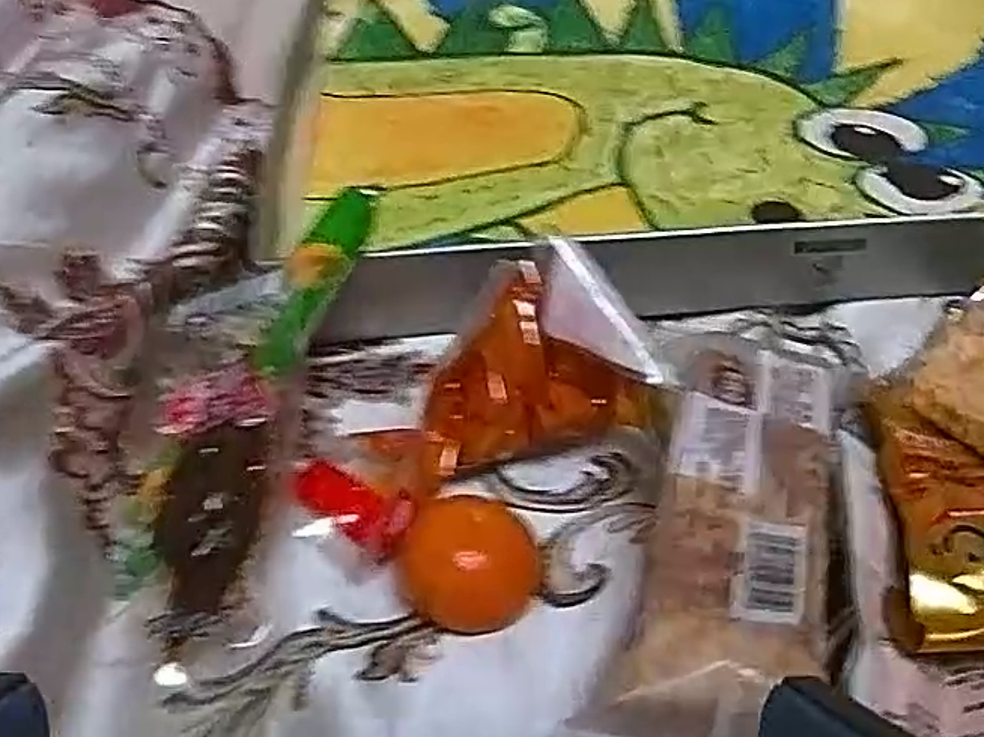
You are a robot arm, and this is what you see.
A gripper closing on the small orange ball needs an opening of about 0.03 m.
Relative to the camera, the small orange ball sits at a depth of 0.26 m.
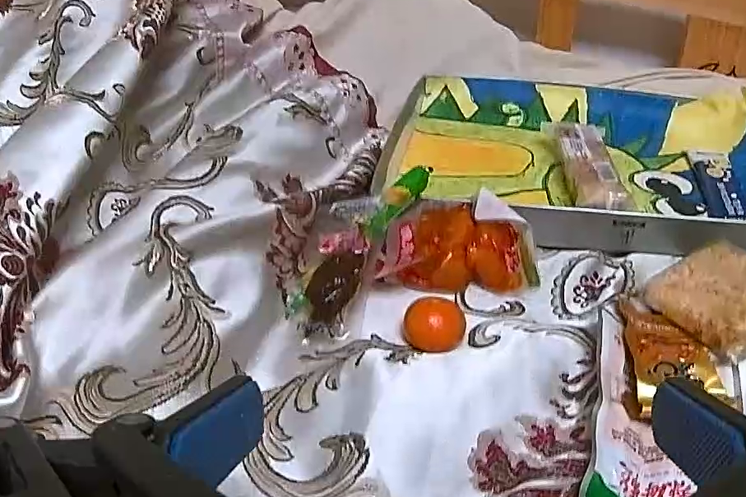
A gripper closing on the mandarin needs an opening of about 0.03 m.
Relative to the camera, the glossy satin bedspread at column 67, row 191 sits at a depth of 0.32 m.
